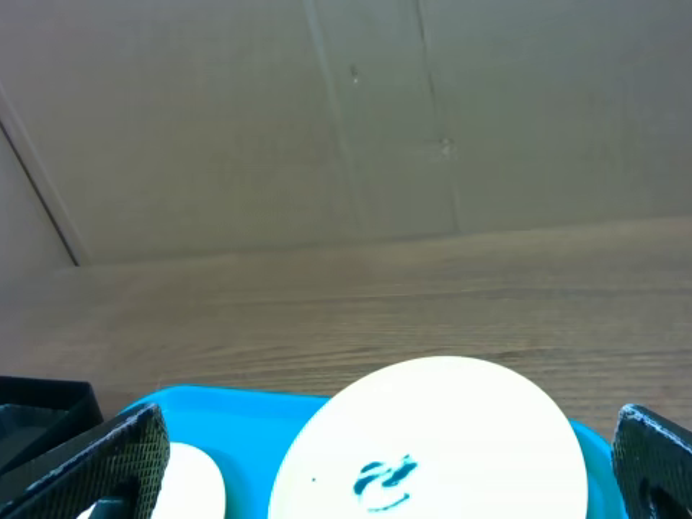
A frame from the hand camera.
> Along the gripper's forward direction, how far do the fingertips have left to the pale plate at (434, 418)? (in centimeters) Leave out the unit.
18
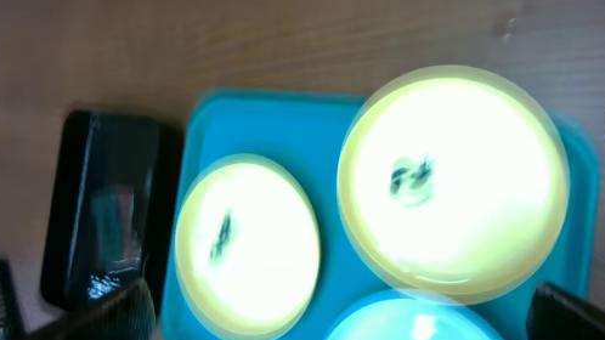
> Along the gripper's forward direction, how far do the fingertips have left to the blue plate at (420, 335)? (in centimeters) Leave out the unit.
18
